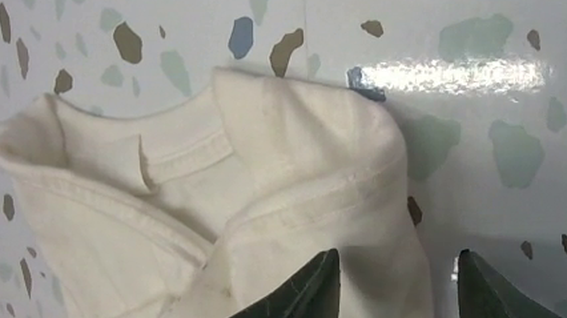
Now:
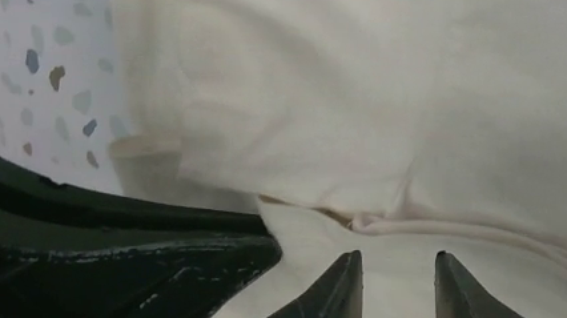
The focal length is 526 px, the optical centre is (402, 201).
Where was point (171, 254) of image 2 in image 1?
moved
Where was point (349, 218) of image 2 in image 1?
out of view
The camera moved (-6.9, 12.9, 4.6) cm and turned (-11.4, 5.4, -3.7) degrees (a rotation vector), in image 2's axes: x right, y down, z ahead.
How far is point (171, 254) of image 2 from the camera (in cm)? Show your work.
In image 1: it moved, so can't triangulate
Estimated depth: about 18.5 cm
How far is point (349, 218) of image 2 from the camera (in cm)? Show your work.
In image 1: out of view, so can't triangulate
Estimated depth: about 20.2 cm
